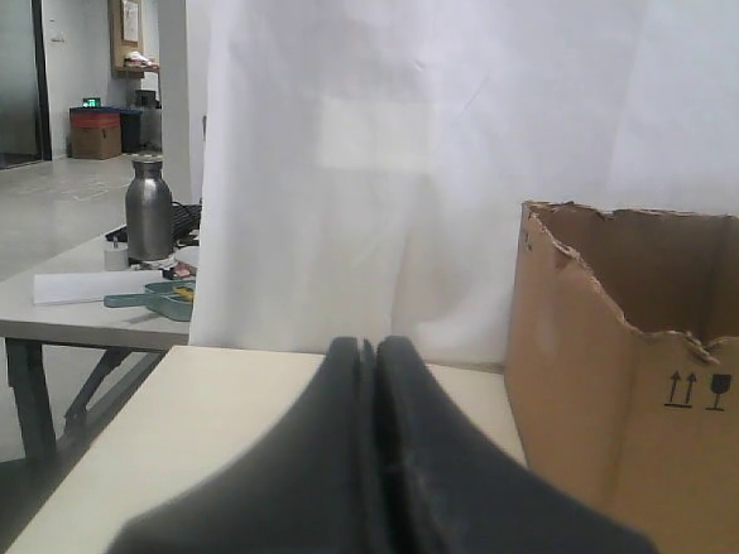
Depth reading at the steel flask at pixel x=148, y=207 in mm?
=> 1050
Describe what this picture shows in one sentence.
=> A dark gripper reaches over a pale tabletop with an open cardboard box on the right, a white sheet hanging behind, and another table holding a metal bottle and other items on the left.
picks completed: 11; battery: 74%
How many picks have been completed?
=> 11 picks
i need the depth for the white curtain at pixel x=418, y=159
In mm, please.
=> 637
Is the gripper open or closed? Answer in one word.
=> Closed
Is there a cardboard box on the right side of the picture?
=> Yes, there is.
